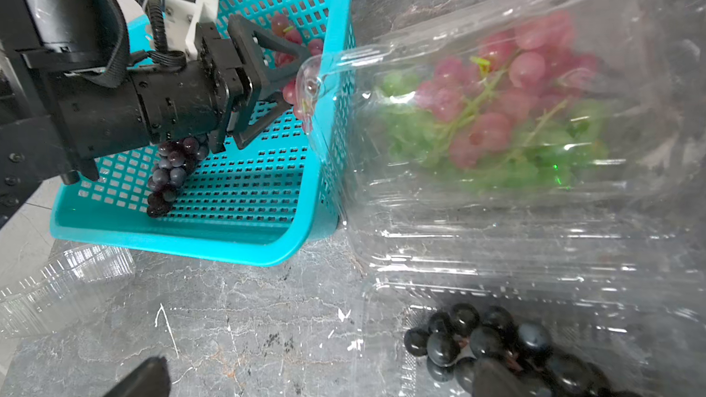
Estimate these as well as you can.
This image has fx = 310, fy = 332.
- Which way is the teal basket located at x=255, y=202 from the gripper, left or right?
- left
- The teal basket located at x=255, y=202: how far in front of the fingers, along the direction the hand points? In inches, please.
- 9.1 inches
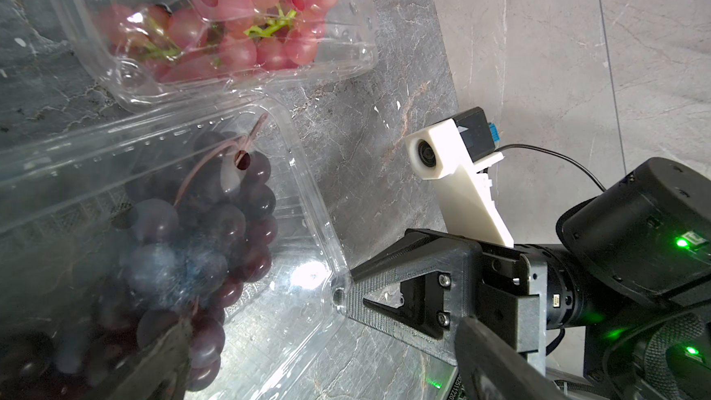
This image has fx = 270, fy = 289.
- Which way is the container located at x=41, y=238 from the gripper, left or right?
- left
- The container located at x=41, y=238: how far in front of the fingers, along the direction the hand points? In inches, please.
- 1.5 inches
